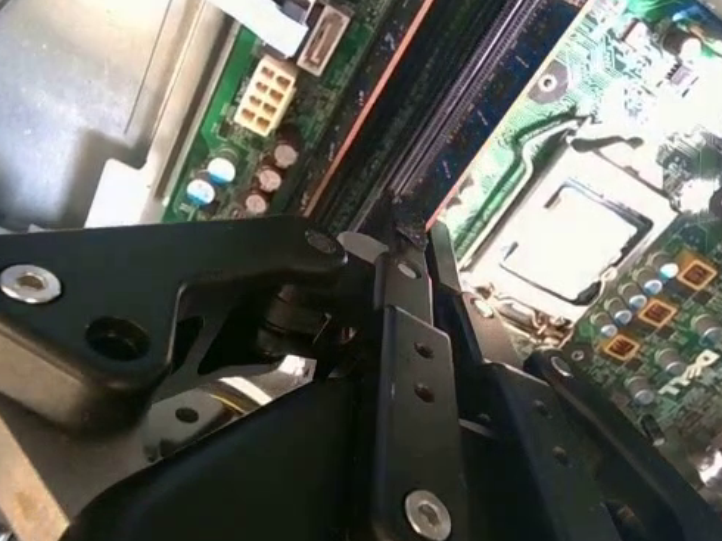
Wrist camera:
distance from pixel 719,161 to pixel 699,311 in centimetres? 6.0 centimeters
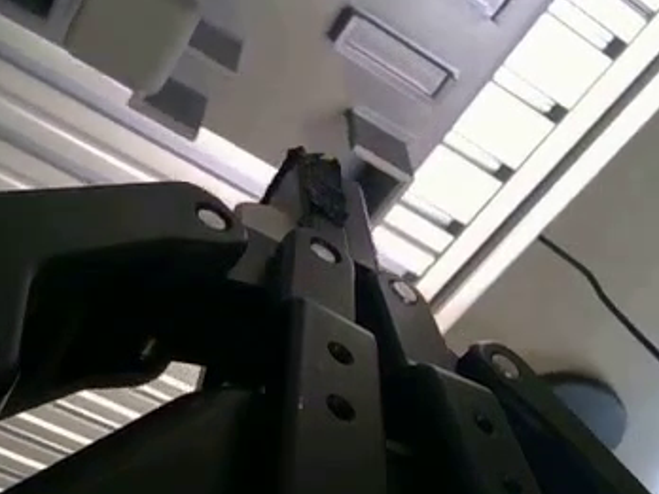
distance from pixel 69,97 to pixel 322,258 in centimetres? 27.8 centimeters
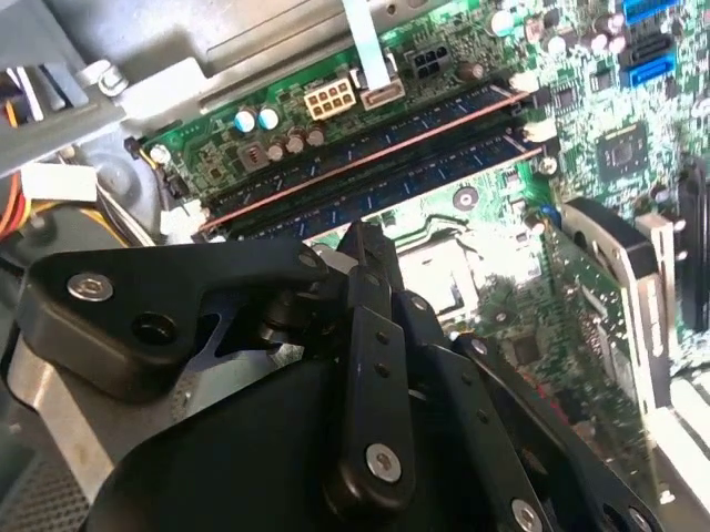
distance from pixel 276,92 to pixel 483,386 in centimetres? 14.4 centimeters
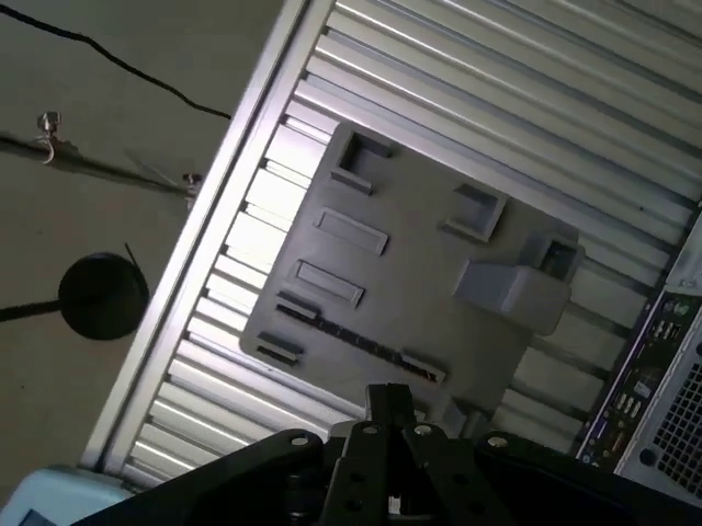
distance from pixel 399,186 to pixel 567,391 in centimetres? 22.1 centimeters
